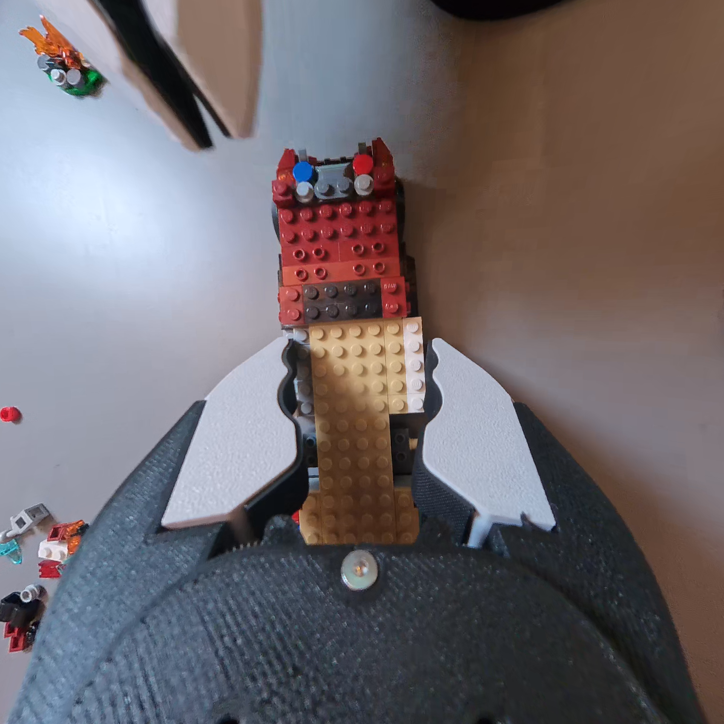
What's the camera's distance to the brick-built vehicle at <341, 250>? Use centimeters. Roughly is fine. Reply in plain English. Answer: From the lens, the brick-built vehicle at <341, 250> is about 12 cm away.
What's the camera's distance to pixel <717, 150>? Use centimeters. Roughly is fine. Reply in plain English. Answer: From the lens, pixel <717, 150> is about 13 cm away.
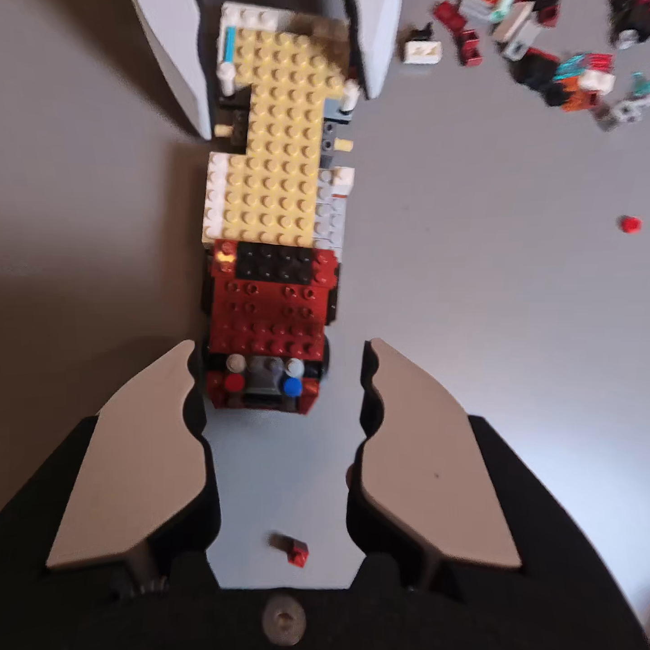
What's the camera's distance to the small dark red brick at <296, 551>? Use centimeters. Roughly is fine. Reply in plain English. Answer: From the lens, the small dark red brick at <296, 551> is about 16 cm away.
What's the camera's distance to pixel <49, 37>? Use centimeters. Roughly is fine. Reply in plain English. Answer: From the lens, pixel <49, 37> is about 18 cm away.
